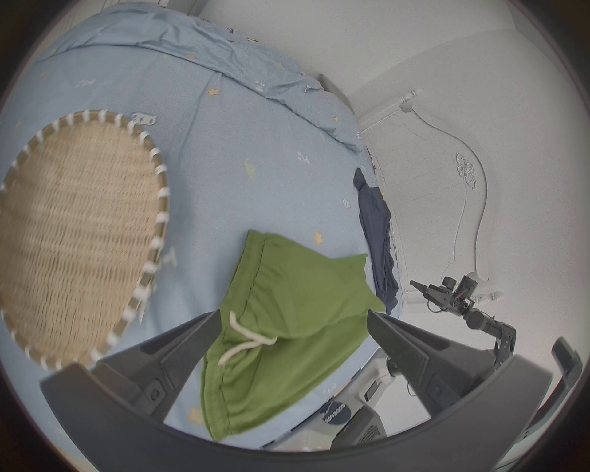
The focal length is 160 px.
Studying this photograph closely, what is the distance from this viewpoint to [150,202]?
5.59 inches

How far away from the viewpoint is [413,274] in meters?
0.802

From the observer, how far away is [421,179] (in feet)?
2.556

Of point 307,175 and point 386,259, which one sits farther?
point 386,259

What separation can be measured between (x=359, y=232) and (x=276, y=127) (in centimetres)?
45.3

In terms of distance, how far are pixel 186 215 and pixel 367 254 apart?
0.501 meters

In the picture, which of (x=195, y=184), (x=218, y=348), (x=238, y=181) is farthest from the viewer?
(x=238, y=181)

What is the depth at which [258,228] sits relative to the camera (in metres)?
0.289

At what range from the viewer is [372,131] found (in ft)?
3.366

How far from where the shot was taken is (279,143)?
0.388m

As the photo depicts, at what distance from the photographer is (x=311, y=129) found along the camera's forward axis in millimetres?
540

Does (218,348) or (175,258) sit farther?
(175,258)

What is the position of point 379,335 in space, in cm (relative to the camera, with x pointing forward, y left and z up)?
(7.7, -4.9, -5.7)

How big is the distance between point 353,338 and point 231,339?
0.332 m

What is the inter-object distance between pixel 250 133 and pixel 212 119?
3.68 inches

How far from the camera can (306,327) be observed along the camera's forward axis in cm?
23.9

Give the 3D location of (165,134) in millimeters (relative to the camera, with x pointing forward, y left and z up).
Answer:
(197, 223, 175)

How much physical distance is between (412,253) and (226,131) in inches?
41.34

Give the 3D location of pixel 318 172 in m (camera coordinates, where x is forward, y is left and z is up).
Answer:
(0.482, -0.075, 0.201)

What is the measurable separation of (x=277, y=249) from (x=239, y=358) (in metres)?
0.172

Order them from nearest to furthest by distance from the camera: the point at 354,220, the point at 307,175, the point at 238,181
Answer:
the point at 238,181
the point at 307,175
the point at 354,220

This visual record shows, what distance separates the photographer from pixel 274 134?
1.267 feet
